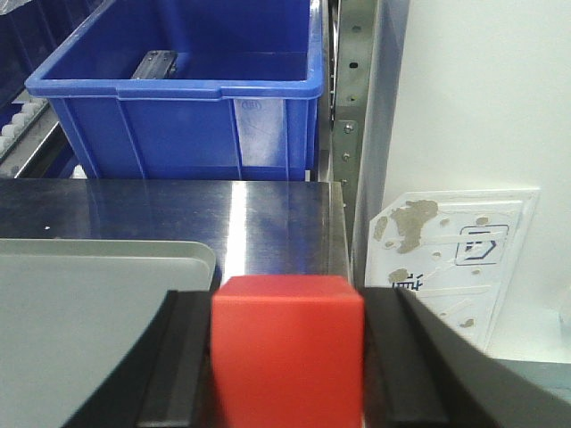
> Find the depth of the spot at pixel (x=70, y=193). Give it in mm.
569
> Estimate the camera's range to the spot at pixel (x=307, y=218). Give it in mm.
523
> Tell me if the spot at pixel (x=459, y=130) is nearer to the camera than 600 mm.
No
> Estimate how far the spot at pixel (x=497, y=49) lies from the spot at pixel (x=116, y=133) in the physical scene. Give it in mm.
571
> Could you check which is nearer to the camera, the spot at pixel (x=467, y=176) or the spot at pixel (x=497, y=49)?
spot at pixel (x=497, y=49)
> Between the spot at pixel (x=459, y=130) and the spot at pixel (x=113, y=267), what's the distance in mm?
600
